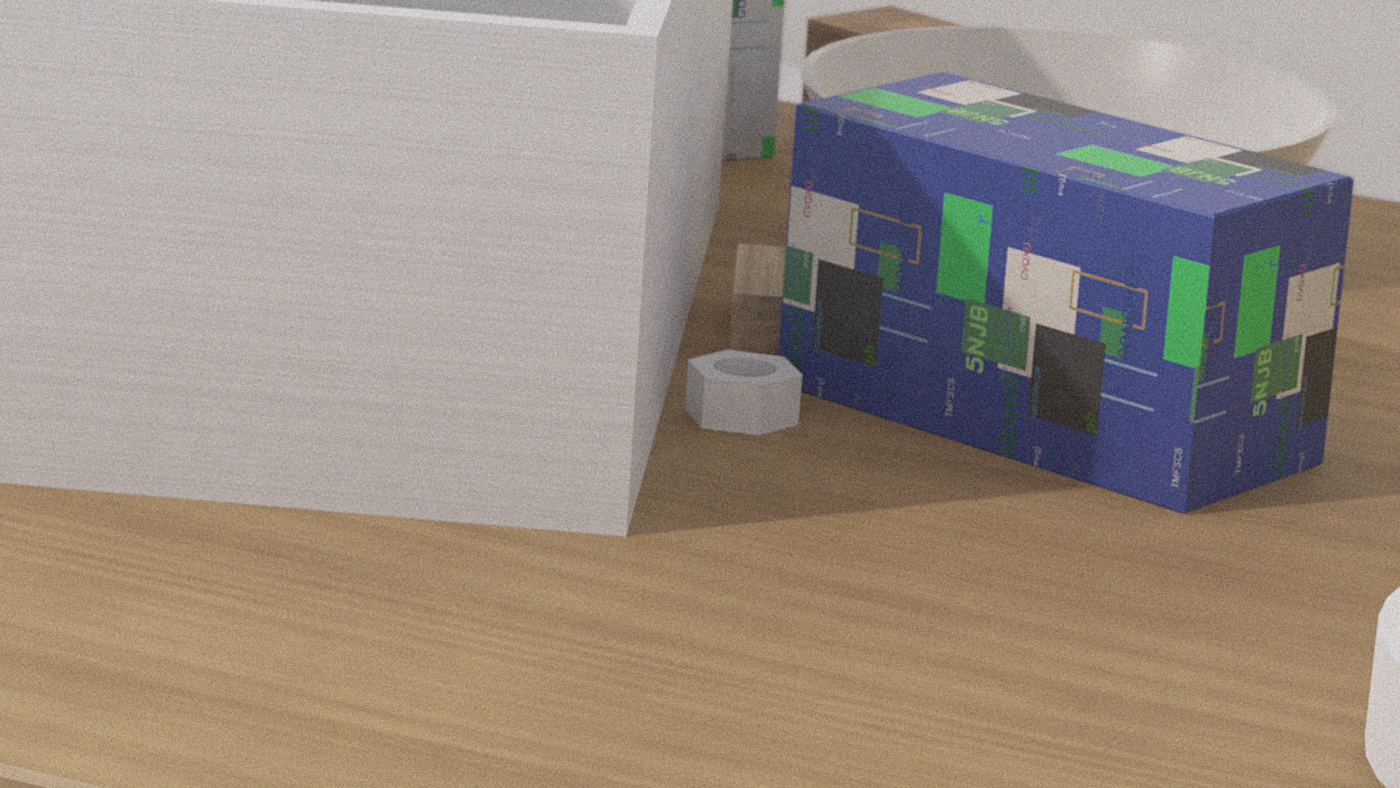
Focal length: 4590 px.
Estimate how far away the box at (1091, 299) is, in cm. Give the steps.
Physical size ≈ 14.4 cm
Endpoints: (788, 222), (1333, 362)
Apparent size = √((1333 − 788)² + (362 − 222)²) = 563 px
Depth = focal length × physical size ÷ apparent size = 4590 × 14.4 ÷ 563 = 117.4 cm
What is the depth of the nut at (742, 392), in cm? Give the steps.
Physical size ≈ 2.9 cm
Endpoints: (686, 388), (799, 397)
Apparent size = √((799 − 686)² + (397 − 388)²) = 113 px
Depth = focal length × physical size ÷ apparent size = 4590 × 2.9 ÷ 113 = 117.8 cm
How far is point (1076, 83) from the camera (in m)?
1.40
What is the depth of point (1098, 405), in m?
1.12
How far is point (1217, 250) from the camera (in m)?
1.10
